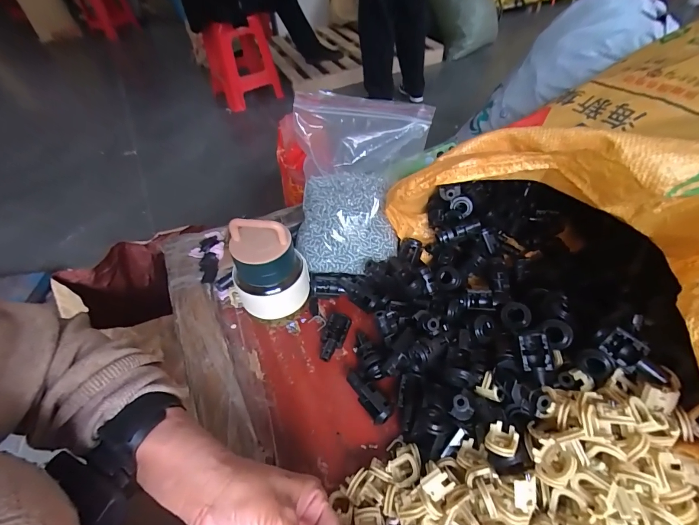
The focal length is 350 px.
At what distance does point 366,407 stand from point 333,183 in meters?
0.26

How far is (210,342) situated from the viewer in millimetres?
377

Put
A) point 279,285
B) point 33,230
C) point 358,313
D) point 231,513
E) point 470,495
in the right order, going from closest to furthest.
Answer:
point 231,513 → point 470,495 → point 279,285 → point 358,313 → point 33,230

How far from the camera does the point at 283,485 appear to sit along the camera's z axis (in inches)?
9.37

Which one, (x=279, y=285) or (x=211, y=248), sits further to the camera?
(x=211, y=248)

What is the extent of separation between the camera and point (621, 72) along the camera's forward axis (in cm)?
45.7

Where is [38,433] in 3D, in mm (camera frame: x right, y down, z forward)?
(-224, 123, 253)

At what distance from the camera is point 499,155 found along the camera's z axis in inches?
12.09

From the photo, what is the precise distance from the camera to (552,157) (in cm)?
29.7

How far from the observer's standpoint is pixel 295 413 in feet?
1.13

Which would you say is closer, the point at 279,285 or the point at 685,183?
the point at 685,183

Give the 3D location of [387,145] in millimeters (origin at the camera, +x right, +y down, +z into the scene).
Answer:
(46, -144, 428)

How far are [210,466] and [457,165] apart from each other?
1.019 feet

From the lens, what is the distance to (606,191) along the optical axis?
27.1 cm

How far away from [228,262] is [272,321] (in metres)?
0.11

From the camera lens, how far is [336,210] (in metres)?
0.39

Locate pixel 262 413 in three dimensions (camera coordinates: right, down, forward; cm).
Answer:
(-8.7, 15.0, 34.4)

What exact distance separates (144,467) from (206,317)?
173 mm

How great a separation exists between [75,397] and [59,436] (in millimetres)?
30

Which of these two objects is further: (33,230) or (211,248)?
(33,230)

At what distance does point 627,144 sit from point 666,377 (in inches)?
7.22

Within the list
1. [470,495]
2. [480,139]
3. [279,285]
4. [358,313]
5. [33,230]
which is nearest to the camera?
[470,495]

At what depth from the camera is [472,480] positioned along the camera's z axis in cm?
25.9
